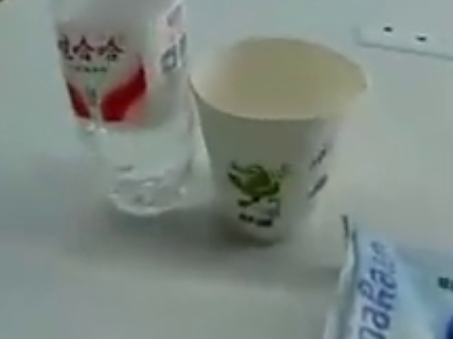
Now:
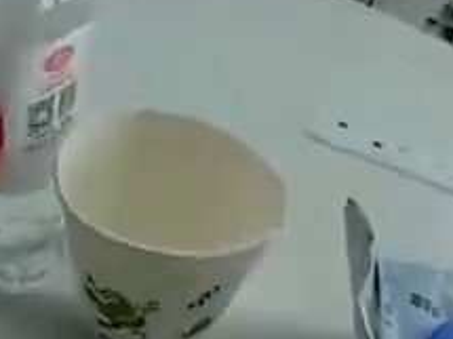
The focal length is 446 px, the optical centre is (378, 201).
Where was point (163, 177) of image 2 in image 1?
[266, 85]
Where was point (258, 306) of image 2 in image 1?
[346, 178]
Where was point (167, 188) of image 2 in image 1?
[271, 92]
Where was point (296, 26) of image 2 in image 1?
out of view
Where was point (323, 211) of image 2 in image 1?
[389, 99]
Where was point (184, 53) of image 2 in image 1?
[232, 4]
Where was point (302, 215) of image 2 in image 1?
[373, 105]
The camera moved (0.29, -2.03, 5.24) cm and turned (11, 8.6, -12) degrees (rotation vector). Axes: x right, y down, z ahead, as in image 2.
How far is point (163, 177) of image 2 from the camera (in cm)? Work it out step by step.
Same point in image 1: (266, 85)
Lens distortion: too large to triangulate
Estimated depth ≈ 14.4 cm
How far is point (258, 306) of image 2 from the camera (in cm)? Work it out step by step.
Same point in image 1: (346, 178)
Lens distortion: too large to triangulate
Estimated depth ≈ 19.9 cm
